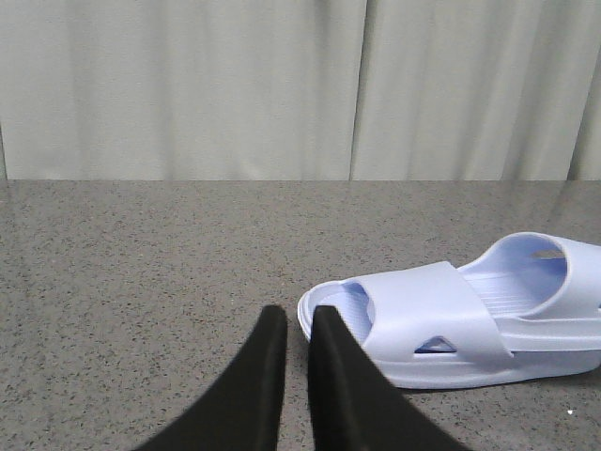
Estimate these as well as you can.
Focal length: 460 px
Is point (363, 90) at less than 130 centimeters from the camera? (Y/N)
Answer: Y
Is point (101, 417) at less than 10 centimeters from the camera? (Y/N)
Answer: N
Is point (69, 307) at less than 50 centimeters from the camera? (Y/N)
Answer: Y
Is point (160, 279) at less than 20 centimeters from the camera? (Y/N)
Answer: N
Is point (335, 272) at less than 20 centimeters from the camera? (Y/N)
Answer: N
